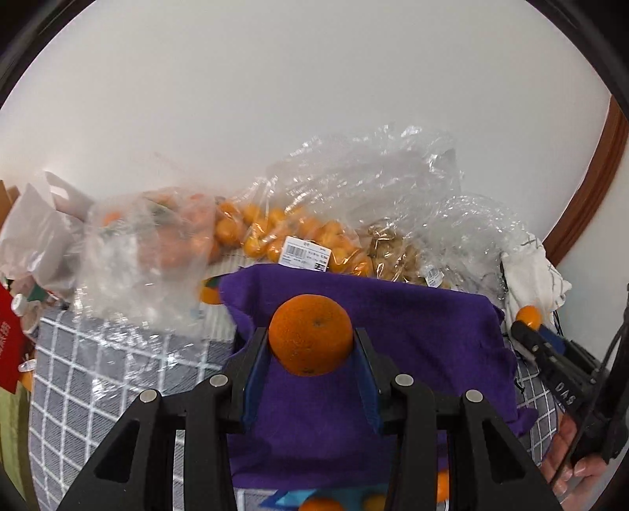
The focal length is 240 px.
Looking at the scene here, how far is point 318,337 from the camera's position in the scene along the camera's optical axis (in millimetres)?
101

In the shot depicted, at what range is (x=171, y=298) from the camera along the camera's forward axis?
0.216m

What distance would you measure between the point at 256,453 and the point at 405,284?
0.236m

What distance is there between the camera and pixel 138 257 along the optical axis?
206mm

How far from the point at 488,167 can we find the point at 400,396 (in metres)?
0.415

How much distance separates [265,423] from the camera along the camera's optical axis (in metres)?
0.180

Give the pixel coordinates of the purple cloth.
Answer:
[432, 334]

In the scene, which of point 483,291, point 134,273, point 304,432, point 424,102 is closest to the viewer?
point 304,432

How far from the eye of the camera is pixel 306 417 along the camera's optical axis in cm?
19.0

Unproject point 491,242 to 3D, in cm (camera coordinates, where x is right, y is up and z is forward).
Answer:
(31.2, 5.2, 32.8)

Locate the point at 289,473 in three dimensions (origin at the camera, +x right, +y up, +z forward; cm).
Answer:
(-1.7, -16.6, 14.7)

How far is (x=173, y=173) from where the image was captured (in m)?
0.303

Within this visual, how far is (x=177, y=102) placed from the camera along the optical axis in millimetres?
224

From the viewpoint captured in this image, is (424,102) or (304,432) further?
(424,102)

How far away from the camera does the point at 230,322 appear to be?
0.243 meters

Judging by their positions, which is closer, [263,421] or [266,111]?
[263,421]

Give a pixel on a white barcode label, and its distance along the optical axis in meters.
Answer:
(304,256), 0.285 meters

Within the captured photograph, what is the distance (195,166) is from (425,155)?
32.9 centimetres

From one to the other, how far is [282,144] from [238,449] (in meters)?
0.338
